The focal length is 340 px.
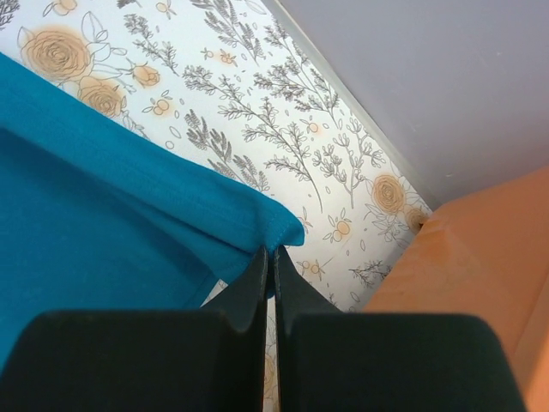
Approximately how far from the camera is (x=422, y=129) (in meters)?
0.331

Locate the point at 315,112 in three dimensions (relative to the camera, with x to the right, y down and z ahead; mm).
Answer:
(37, -89, 310)

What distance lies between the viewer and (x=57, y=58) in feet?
0.759

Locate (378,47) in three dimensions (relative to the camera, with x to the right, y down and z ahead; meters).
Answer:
(0.096, -0.150, 0.310)

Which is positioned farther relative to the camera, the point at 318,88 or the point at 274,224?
the point at 318,88

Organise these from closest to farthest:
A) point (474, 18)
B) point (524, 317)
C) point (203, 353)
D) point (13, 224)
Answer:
point (203, 353) → point (524, 317) → point (13, 224) → point (474, 18)

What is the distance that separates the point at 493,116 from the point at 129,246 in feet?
1.002

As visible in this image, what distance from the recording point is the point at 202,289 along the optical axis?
0.224m

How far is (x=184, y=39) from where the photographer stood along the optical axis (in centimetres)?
27.4

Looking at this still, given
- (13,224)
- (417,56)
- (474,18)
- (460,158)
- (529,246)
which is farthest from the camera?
(460,158)

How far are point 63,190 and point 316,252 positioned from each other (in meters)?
0.186

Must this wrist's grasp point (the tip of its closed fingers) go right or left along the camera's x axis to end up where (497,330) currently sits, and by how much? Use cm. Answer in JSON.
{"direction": "right", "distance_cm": 9.5}

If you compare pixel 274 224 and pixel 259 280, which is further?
pixel 274 224

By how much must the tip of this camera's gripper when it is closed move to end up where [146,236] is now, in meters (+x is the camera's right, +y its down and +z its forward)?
(-0.081, -0.002, 0.068)

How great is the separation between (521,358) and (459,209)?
178mm

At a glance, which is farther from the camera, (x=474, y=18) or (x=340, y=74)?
(x=340, y=74)

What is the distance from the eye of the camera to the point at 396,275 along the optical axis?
258mm

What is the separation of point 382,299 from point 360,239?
0.066 meters

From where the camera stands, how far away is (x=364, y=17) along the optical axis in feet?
0.987

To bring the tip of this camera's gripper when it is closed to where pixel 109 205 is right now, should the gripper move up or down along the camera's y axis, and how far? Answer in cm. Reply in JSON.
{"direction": "up", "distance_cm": 2.2}

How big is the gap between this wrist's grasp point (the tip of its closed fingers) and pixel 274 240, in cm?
0.7

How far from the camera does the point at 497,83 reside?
0.874 feet

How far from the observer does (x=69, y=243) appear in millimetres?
203

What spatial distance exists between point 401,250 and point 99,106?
0.278 metres

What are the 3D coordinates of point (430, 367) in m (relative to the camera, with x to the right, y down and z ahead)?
(0.014, 0.014, 0.031)

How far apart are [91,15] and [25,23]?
43 mm

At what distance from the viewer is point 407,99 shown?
12.65 inches
